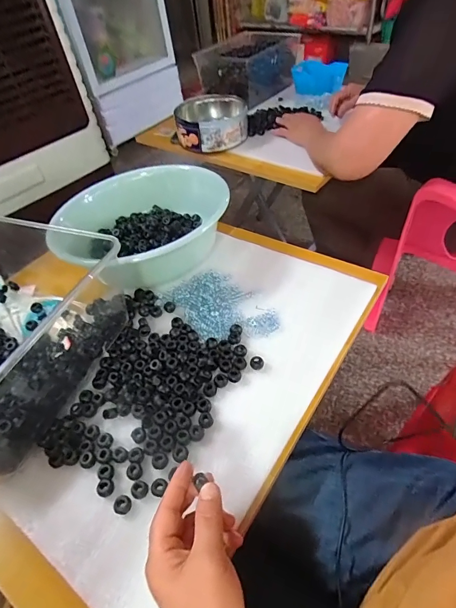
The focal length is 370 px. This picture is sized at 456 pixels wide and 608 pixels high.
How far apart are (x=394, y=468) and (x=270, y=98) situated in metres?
1.029

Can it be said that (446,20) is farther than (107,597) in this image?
Yes

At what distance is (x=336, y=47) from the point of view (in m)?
2.302

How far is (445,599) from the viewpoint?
0.742 ft

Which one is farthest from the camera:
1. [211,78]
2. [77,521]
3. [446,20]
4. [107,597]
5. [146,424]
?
[211,78]

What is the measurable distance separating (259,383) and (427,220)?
1.881 feet

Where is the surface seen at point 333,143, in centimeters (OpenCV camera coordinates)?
(18.9, -28.7, 66.7)

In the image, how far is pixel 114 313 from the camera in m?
0.529

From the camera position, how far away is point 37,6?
0.940m

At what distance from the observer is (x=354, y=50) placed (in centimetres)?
232.1

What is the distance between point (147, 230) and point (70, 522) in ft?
1.527

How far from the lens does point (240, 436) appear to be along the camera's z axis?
43.2 cm

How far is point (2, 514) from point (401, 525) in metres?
0.418

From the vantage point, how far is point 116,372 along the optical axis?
19.36 inches

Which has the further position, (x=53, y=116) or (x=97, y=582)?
(x=53, y=116)

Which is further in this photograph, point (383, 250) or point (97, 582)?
point (383, 250)

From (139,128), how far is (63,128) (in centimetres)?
88.9

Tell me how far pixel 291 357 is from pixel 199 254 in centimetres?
24.9

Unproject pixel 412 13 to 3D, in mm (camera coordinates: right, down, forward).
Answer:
(283, -446, 571)

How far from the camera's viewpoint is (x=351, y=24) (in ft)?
7.071

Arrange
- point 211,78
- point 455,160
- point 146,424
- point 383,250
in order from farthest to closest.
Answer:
point 211,78 > point 383,250 > point 455,160 > point 146,424

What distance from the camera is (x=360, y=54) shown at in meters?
2.334

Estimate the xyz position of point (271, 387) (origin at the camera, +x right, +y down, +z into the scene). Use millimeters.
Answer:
(55, 105, 468)
